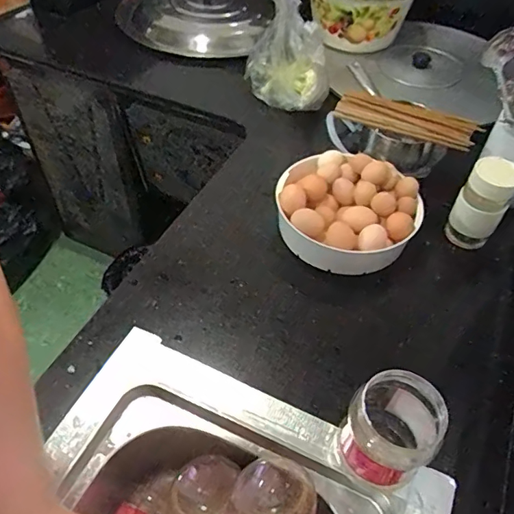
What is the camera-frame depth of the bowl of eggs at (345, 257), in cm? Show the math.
Edge pixels: (278, 180), (413, 235)
Physical span parallel to the image plane ≈ 23.2 cm
Span in the image = √((413 - 278)² + (235 - 180)²) = 146 px
Focal length ≈ 470 px
Distance = focal length · physical span / span in the image = 470 · 23.2 / 146 = 74.7 cm
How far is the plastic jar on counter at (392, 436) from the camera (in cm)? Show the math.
Edge pixels: (422, 377), (363, 479)
Physical span parallel to the image plane ≈ 12.7 cm
Span in the image = √((422 - 363)² + (479 - 377)²) = 118 px
Distance = focal length · physical span / span in the image = 470 · 12.7 / 118 = 50.6 cm
